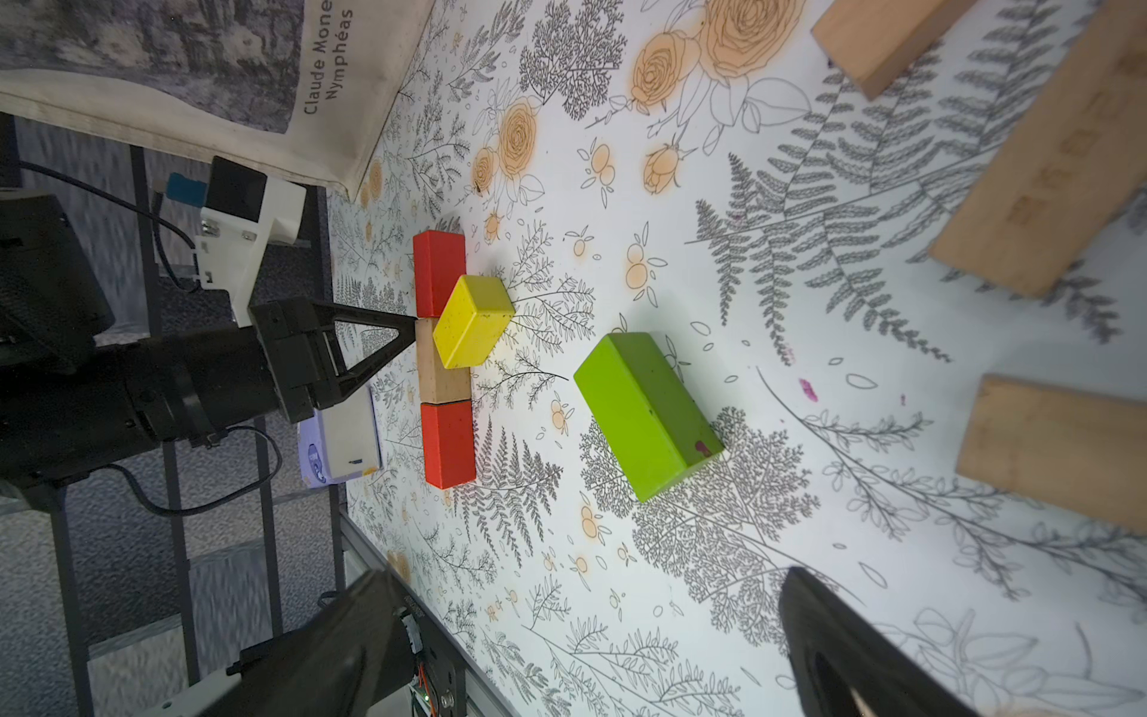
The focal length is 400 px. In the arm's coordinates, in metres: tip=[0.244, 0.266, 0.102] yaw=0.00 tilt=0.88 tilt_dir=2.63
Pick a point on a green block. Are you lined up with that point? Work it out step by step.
Green block: at (663, 439)
Where the gripper would land if it went straight down: (754, 484)
Gap right in the picture ~ -0.022 m
Gap up in the picture ~ 0.018 m
Picture right, in the arm's axes = (cos(yaw), sin(yaw)) = (cos(0.00), sin(0.00)) = (1.000, 0.000)
Picture up, in the arm's axes = (-sin(yaw), cos(yaw)) = (0.000, 1.000)
Move = gap right * picture right + gap up * picture up = -0.022 * (1.000, 0.000) + 0.018 * (0.000, 1.000) = (-0.022, 0.018) m
Goal = tip + move = (0.244, 0.266) + (-0.022, 0.018) = (0.222, 0.284) m
Distance to move = sqrt((-0.022)**2 + 0.018**2) = 0.028 m
Lined up (within 0.02 m)? 0.028 >= 0.02, so no
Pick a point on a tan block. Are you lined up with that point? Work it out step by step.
Tan block: at (444, 384)
Where the gripper would land if it went straight down: (754, 484)
Gap right in the picture ~ -0.223 m
Gap up in the picture ~ 0.017 m
Picture right, in the arm's axes = (cos(yaw), sin(yaw)) = (cos(0.00), sin(0.00)) = (1.000, 0.000)
Picture up, in the arm's axes = (-sin(yaw), cos(yaw)) = (0.000, 1.000)
Move = gap right * picture right + gap up * picture up = -0.223 * (1.000, 0.000) + 0.017 * (0.000, 1.000) = (-0.223, 0.017) m
Goal = tip + move = (0.244, 0.266) + (-0.223, 0.017) = (0.021, 0.283) m
Distance to move = sqrt((-0.223)**2 + 0.017**2) = 0.224 m
Lined up (within 0.02 m)? 0.224 >= 0.02, so no
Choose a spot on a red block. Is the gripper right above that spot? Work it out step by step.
Red block: at (439, 250)
Where the gripper would land if it went straight down: (754, 484)
Gap right in the picture ~ -0.224 m
Gap up in the picture ~ 0.110 m
Picture right, in the arm's axes = (cos(yaw), sin(yaw)) = (cos(0.00), sin(0.00)) = (1.000, 0.000)
Picture up, in the arm's axes = (-sin(yaw), cos(yaw)) = (0.000, 1.000)
Move = gap right * picture right + gap up * picture up = -0.224 * (1.000, 0.000) + 0.110 * (0.000, 1.000) = (-0.224, 0.110) m
Goal = tip + move = (0.244, 0.266) + (-0.224, 0.110) = (0.020, 0.376) m
Distance to move = sqrt((-0.224)**2 + 0.110**2) = 0.250 m
Lined up (within 0.02 m)? 0.250 >= 0.02, so no
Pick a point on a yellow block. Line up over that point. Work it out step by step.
Yellow block: at (480, 309)
Where the gripper would land if it went straight down: (754, 484)
Gap right in the picture ~ -0.161 m
Gap up in the picture ~ 0.067 m
Picture right, in the arm's axes = (cos(yaw), sin(yaw)) = (cos(0.00), sin(0.00)) = (1.000, 0.000)
Picture up, in the arm's axes = (-sin(yaw), cos(yaw)) = (0.000, 1.000)
Move = gap right * picture right + gap up * picture up = -0.161 * (1.000, 0.000) + 0.067 * (0.000, 1.000) = (-0.161, 0.067) m
Goal = tip + move = (0.244, 0.266) + (-0.161, 0.067) = (0.083, 0.333) m
Distance to move = sqrt((-0.161)**2 + 0.067**2) = 0.174 m
Lined up already (within 0.02 m)? 0.174 >= 0.02, so no
